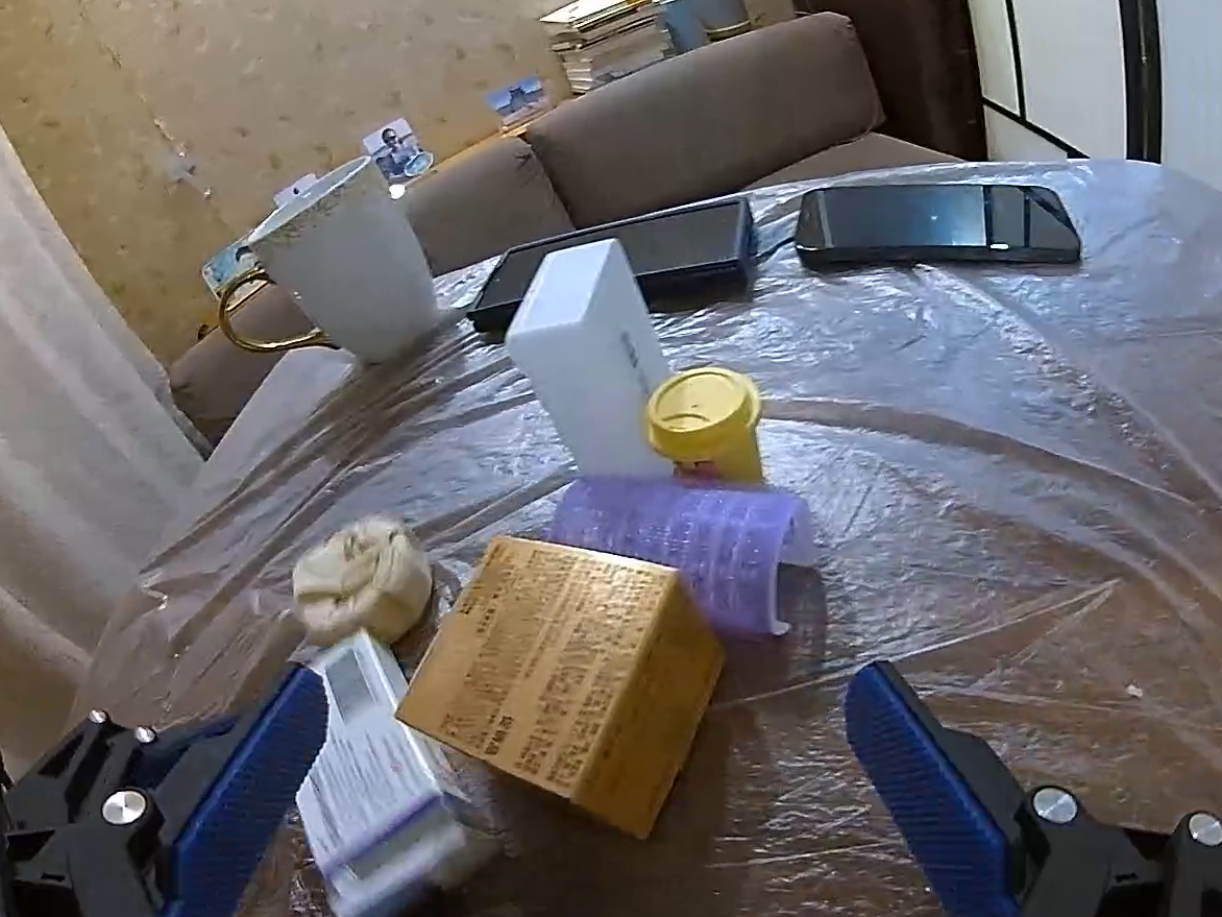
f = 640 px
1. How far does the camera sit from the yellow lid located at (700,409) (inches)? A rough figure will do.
Close to 7 inches.
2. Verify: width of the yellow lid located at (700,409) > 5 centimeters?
No
